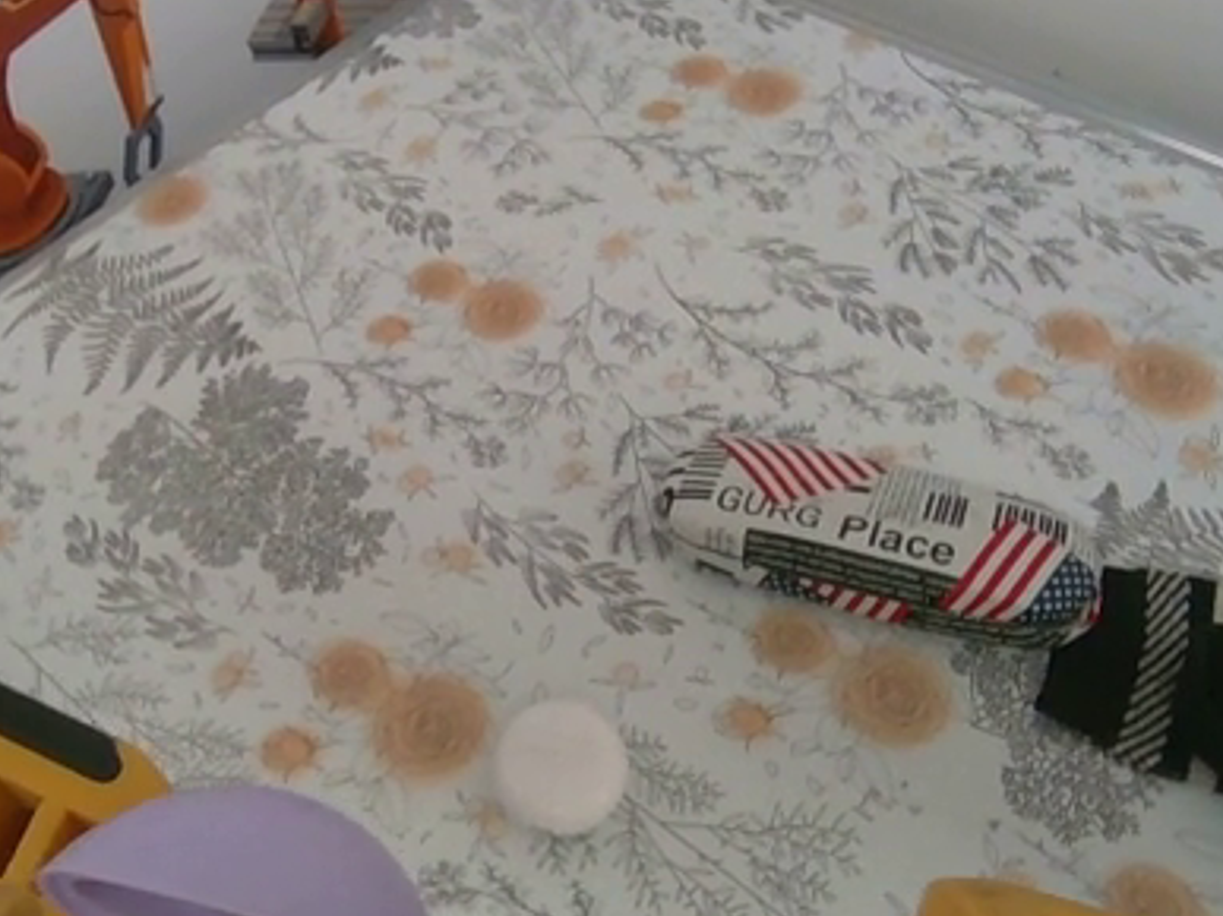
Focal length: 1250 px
(1) What sign is the lavender case at (x=257, y=914)'s horizontal offset from centre if leftward counts as positive, negative or positive?
[A] negative
[B] positive
Solution: B
(2) Turning the photo upside down by spinning it 180 degrees, on which side would the lavender case at (x=257, y=914) appear, left or right?
[A] right
[B] left
Solution: A
